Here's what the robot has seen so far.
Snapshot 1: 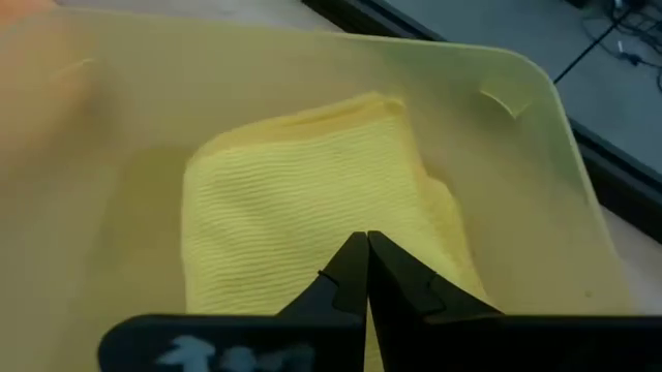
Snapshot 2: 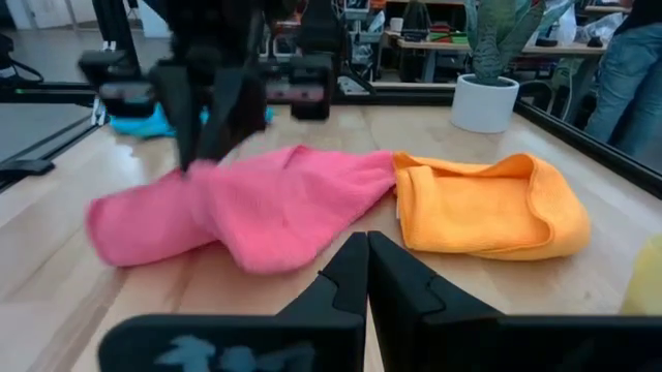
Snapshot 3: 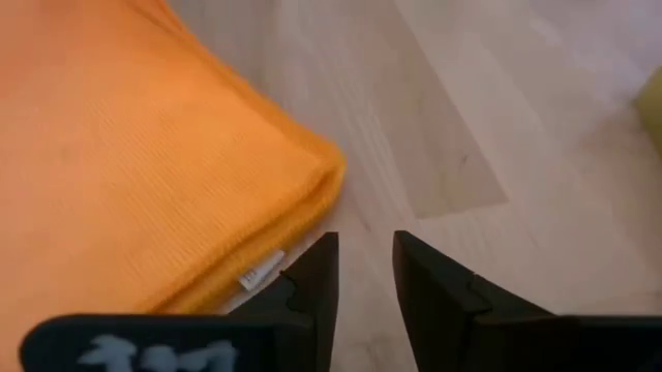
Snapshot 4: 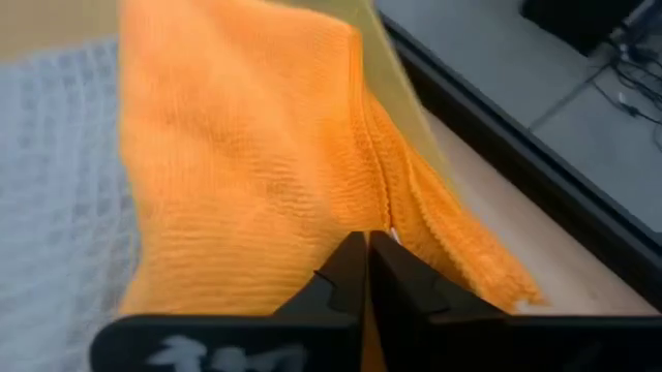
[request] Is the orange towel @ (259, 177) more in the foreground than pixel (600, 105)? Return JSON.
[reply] {"estimate": true}
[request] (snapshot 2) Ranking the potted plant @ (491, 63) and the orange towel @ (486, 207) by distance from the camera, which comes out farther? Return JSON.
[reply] {"estimate": "potted plant"}
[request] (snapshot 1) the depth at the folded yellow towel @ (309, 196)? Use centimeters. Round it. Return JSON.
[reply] {"estimate_cm": 12}
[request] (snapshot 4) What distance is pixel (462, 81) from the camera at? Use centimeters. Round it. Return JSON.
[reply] {"estimate_cm": 20}
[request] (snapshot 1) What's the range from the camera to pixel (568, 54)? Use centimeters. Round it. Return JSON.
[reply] {"estimate_cm": 159}
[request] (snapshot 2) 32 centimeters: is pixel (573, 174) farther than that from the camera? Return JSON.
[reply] {"estimate": true}
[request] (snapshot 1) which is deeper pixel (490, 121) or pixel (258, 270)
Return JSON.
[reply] {"estimate": "pixel (490, 121)"}
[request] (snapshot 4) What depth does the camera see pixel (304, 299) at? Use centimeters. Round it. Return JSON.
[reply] {"estimate_cm": 6}
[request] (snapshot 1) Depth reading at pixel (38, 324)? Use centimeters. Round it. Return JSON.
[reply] {"estimate_cm": 13}
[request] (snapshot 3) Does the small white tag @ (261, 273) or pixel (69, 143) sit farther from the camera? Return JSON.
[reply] {"estimate": "pixel (69, 143)"}
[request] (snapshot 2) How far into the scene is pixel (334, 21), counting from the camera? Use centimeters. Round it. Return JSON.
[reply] {"estimate_cm": 57}
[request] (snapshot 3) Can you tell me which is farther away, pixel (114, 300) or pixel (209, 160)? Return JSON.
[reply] {"estimate": "pixel (209, 160)"}
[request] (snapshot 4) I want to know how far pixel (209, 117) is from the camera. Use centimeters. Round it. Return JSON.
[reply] {"estimate_cm": 12}
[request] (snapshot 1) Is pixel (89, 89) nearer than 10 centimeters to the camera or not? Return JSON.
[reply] {"estimate": false}
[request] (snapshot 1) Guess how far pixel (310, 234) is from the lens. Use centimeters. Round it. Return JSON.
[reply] {"estimate_cm": 12}
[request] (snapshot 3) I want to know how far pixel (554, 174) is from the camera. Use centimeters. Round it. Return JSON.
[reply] {"estimate_cm": 17}
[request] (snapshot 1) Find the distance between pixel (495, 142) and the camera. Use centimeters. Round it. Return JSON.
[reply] {"estimate_cm": 17}
